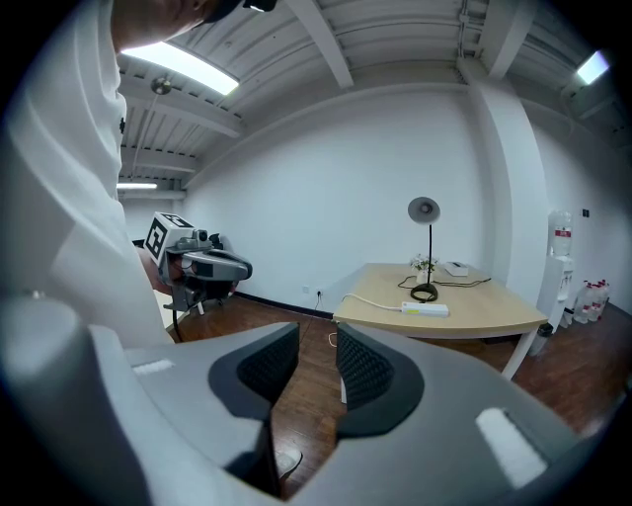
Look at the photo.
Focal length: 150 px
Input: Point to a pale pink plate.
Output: I don't see any pale pink plate in this image.
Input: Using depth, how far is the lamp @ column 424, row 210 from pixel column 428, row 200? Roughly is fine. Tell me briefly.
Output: The straight-line distance between the lamp @ column 424, row 210 and pixel column 428, row 200 is 5cm.
